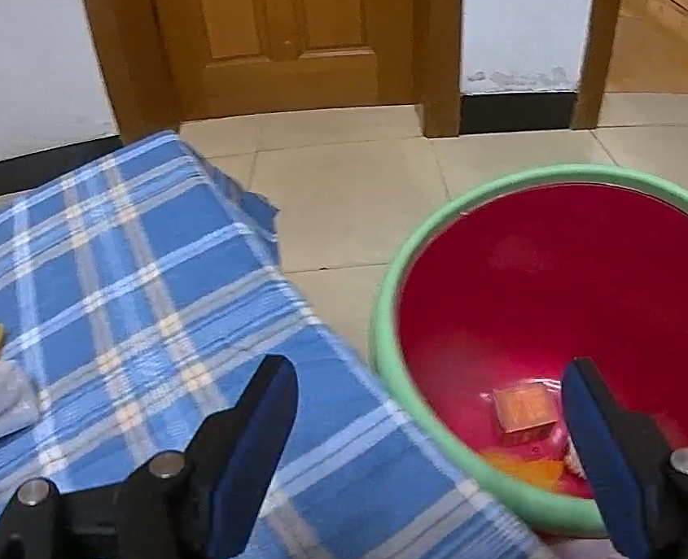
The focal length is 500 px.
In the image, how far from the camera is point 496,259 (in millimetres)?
359

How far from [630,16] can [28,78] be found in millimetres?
2893

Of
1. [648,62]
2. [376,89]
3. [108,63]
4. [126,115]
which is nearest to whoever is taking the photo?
[108,63]

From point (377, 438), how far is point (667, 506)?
0.454 ft

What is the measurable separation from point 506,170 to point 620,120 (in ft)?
1.754

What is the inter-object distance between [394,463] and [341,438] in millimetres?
24

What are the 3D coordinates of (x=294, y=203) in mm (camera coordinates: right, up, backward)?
(-124, 185, -1217)

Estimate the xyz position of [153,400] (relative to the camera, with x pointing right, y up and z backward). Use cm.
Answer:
(-8.9, -5.6, -21.6)

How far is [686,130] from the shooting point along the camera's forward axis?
1.309 meters

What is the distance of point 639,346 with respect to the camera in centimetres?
37.2

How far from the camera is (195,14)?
1311 mm

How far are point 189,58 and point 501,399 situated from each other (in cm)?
140.9

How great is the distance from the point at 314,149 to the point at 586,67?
2.650 feet

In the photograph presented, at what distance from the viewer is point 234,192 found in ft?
1.541

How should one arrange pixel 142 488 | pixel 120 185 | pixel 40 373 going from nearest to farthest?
pixel 142 488
pixel 40 373
pixel 120 185

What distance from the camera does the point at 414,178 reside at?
1.234 m

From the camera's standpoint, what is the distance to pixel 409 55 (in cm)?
138.7

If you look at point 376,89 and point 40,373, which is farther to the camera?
point 376,89

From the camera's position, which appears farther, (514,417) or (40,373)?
(514,417)

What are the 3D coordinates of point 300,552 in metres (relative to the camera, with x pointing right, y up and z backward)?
(-0.020, -0.099, -0.163)

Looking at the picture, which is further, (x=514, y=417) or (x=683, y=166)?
(x=683, y=166)

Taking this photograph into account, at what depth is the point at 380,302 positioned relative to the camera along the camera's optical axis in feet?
0.885

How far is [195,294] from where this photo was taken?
0.260 m
